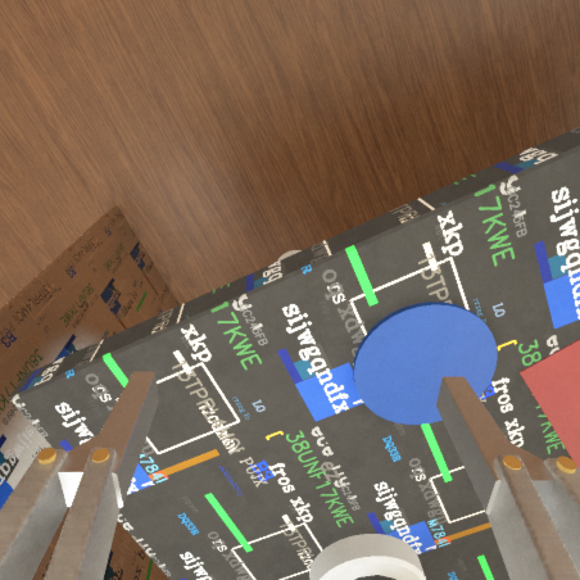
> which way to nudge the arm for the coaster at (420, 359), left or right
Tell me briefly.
I'm going with right.
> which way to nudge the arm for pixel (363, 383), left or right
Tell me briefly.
I'm going with right.
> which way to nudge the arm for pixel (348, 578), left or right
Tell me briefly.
I'm going with right.
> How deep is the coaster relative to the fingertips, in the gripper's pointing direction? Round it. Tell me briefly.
Roughly 4 in ahead of the tips.
